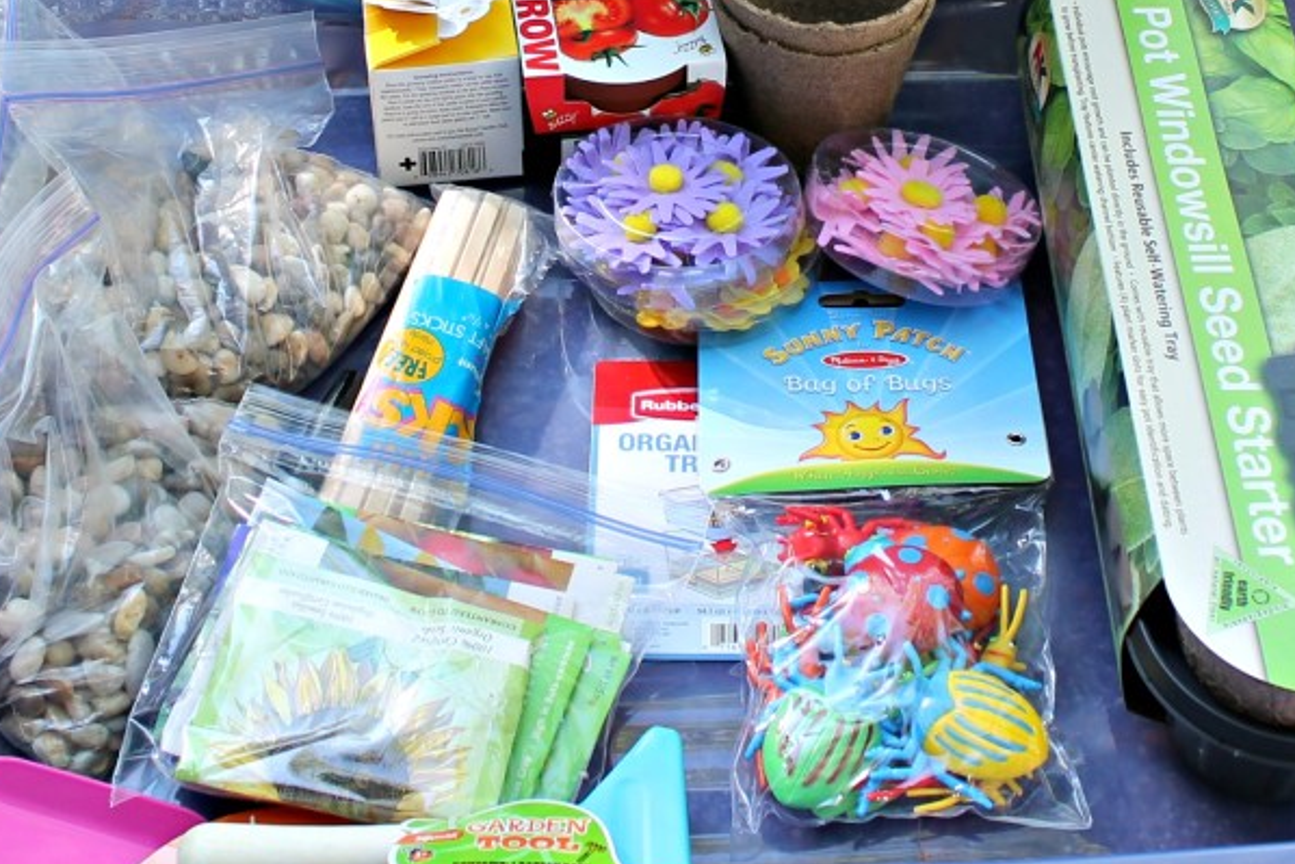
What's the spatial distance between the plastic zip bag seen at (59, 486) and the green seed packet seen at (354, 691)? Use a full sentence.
The straight-line distance between the plastic zip bag seen at (59, 486) and the green seed packet seen at (354, 691) is 12.7 centimetres.

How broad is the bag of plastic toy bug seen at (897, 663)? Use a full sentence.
A grasp on the bag of plastic toy bug seen at (897, 663) requires a jaw opening of about 11.3 centimetres.

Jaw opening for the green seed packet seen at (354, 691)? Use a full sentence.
The true width of the green seed packet seen at (354, 691) is 7.5 centimetres.

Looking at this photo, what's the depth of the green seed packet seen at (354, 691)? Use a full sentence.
Relative to the camera, the green seed packet seen at (354, 691) sits at a depth of 102.1 centimetres.

